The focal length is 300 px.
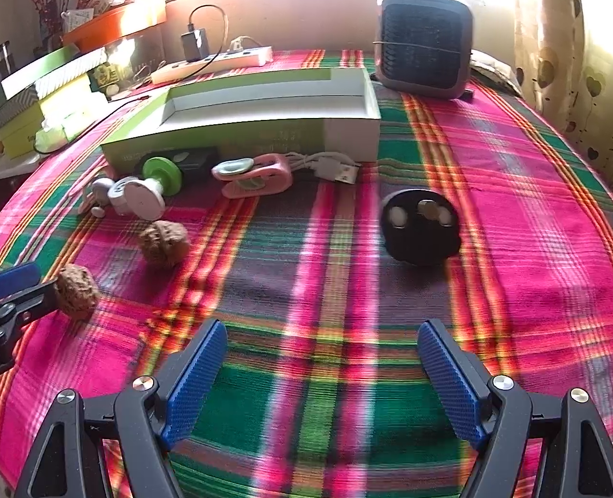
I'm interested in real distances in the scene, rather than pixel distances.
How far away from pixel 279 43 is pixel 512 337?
0.726 metres

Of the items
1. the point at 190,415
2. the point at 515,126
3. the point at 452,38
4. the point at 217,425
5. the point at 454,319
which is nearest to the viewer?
the point at 190,415

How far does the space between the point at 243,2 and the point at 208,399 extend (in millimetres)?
775

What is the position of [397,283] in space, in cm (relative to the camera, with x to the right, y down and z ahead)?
(4.4, 1.7, 13.8)

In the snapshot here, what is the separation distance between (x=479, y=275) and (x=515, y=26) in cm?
56.3

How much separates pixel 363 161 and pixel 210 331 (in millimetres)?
161

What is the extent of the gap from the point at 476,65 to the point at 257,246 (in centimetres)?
46.3

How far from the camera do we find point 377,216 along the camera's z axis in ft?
0.559

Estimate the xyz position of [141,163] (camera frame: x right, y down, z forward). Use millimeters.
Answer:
(-129, -66, 199)

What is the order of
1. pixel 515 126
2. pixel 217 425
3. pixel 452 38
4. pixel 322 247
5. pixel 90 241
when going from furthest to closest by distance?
pixel 515 126 → pixel 452 38 → pixel 90 241 → pixel 322 247 → pixel 217 425

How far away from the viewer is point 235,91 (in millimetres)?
307

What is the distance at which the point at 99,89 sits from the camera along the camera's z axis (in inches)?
21.60

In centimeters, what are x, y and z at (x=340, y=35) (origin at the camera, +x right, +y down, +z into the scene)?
(7.1, -48.3, 54.1)

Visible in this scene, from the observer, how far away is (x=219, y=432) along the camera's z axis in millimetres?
96

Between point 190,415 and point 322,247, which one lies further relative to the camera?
point 322,247

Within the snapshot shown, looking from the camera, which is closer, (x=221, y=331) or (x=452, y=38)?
(x=221, y=331)

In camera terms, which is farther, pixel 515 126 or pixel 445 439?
pixel 515 126

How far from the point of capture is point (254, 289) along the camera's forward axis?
0.142 m

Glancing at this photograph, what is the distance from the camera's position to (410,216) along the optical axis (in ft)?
0.456

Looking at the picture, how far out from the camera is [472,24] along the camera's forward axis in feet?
0.712

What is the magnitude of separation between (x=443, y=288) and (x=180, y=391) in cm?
12.1

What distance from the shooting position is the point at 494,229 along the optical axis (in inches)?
6.12

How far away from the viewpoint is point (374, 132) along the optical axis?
0.619 feet
